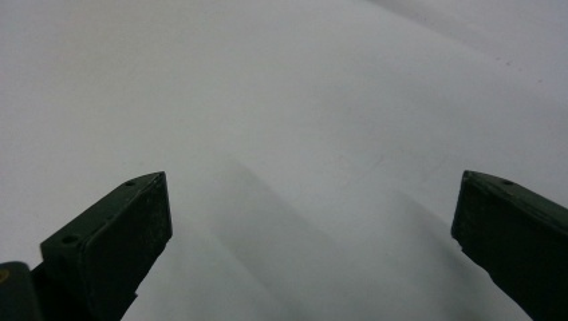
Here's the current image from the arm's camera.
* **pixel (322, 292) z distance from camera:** 103 millimetres.
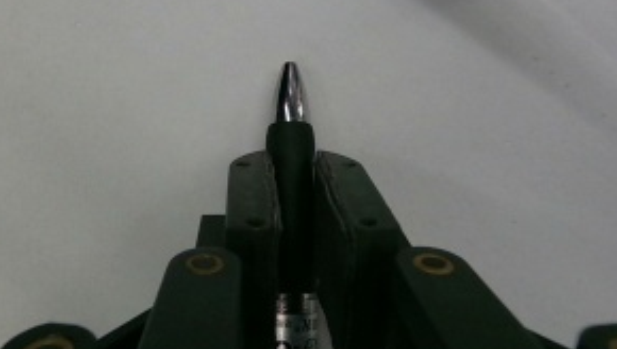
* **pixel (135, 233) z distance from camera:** 110 millimetres.
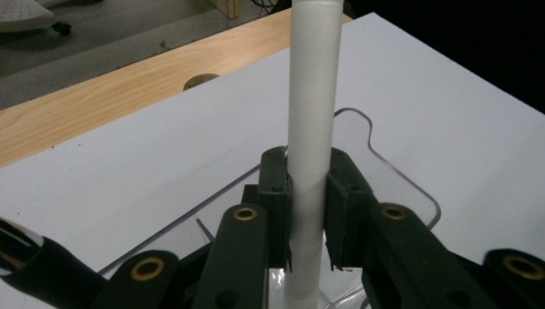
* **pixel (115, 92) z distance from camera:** 298 millimetres.
